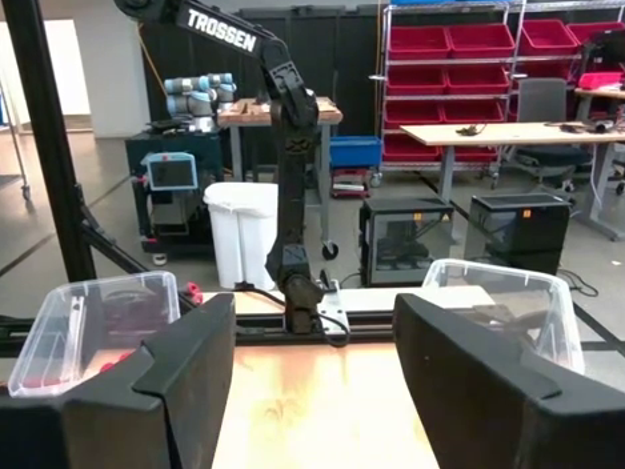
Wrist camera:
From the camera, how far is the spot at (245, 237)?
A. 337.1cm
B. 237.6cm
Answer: B
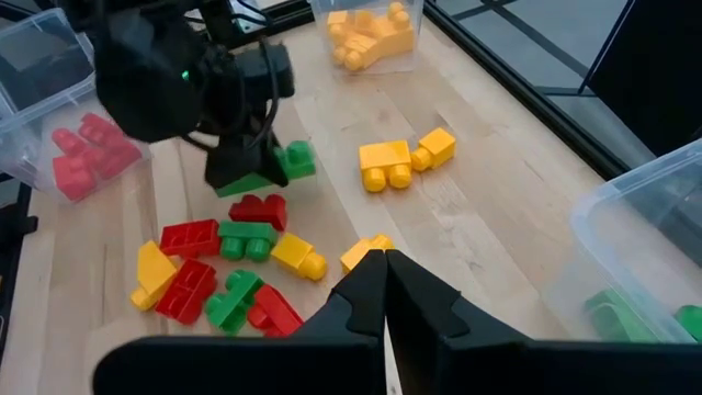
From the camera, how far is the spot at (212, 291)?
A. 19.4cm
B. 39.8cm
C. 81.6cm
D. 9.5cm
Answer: B
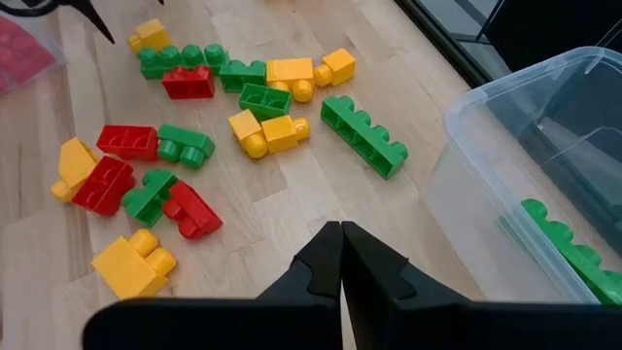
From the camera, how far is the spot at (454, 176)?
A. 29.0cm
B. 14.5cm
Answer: A
